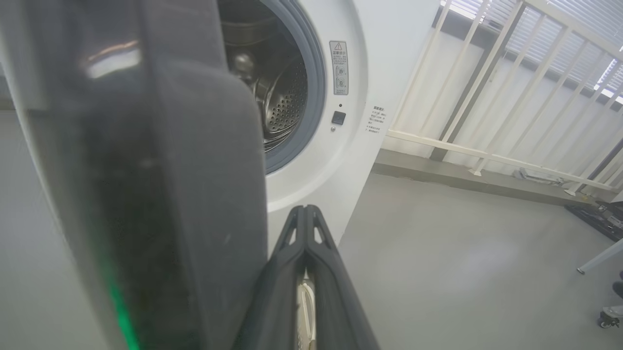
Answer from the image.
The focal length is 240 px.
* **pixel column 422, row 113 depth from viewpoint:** 1.350 m.
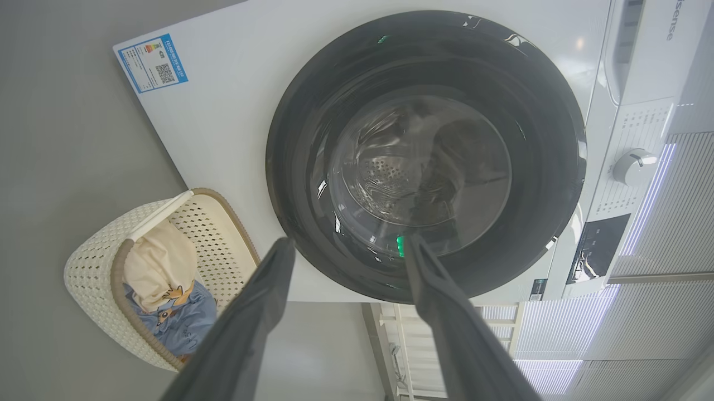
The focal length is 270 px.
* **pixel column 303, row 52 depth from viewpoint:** 0.362 m.
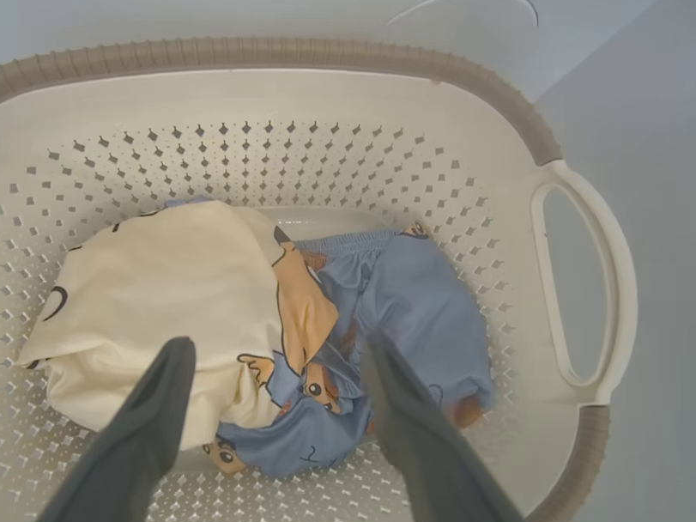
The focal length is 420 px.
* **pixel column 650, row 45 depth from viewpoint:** 0.436 m.
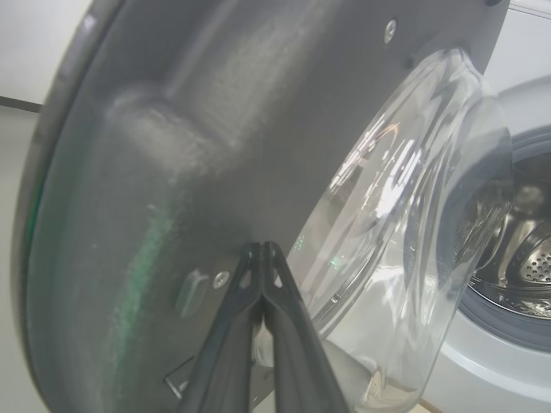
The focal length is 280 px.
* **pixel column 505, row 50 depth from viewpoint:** 0.333 m.
